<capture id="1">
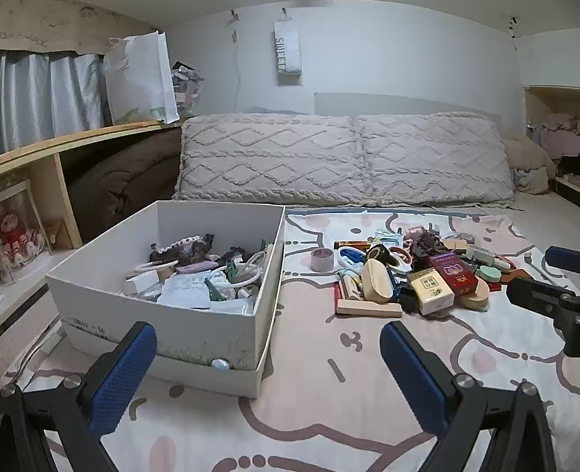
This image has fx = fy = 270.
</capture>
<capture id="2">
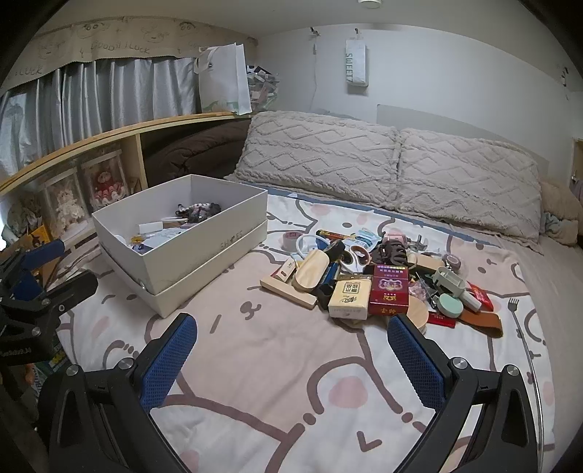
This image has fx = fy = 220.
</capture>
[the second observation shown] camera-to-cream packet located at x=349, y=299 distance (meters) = 0.29
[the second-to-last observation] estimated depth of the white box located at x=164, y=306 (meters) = 0.20
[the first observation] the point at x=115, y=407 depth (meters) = 0.06
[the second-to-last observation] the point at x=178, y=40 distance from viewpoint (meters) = 1.14
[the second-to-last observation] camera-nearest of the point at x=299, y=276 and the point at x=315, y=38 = point at x=299, y=276
